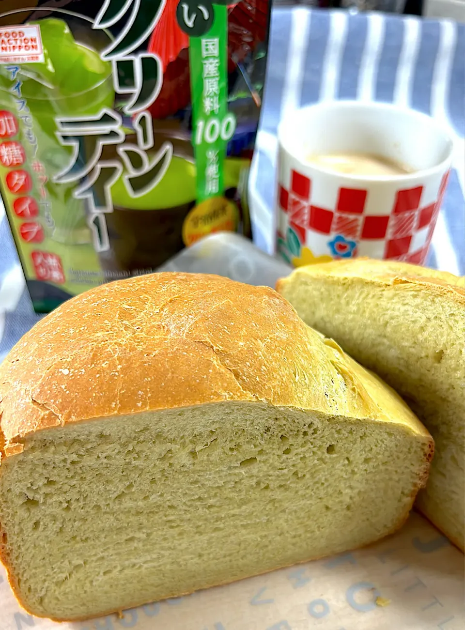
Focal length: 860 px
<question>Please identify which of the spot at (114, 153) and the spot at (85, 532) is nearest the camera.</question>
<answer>The spot at (85, 532)</answer>
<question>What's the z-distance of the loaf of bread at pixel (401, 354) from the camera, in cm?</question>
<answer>31.8 cm</answer>
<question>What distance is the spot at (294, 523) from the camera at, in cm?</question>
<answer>31.9 cm</answer>
